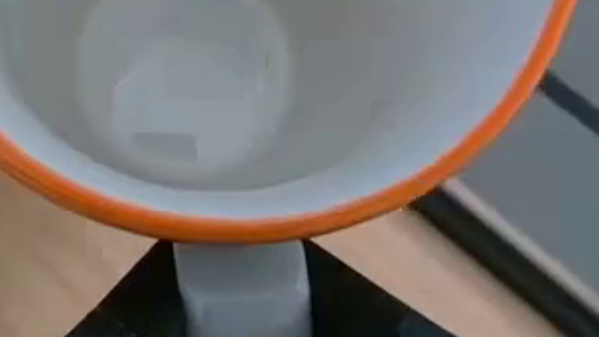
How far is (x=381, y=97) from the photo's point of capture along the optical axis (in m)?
0.11

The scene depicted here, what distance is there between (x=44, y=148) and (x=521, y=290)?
0.42 metres

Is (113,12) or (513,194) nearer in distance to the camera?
(113,12)

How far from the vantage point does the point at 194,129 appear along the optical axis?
0.425 ft

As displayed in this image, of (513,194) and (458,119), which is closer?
(458,119)

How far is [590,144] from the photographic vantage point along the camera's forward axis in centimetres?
162.5

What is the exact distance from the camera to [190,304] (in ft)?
0.27

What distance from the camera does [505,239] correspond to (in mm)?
455

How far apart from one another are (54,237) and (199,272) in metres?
0.31

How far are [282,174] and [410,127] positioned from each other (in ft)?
0.10

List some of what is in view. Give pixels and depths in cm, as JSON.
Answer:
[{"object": "empty orange-rimmed mug", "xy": [221, 2], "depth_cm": 13.3}]

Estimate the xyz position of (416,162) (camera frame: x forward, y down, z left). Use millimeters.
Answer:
(78, -1, -13)

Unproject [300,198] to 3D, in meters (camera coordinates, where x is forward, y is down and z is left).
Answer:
(0.074, 0.003, 0.000)

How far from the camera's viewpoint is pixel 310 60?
12.8 centimetres

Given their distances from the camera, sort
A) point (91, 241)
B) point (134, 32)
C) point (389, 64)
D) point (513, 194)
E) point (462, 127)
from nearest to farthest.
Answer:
point (462, 127)
point (389, 64)
point (134, 32)
point (91, 241)
point (513, 194)

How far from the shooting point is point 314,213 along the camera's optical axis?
6.9 cm

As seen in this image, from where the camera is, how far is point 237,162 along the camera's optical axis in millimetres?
129

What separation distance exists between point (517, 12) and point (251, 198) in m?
0.04
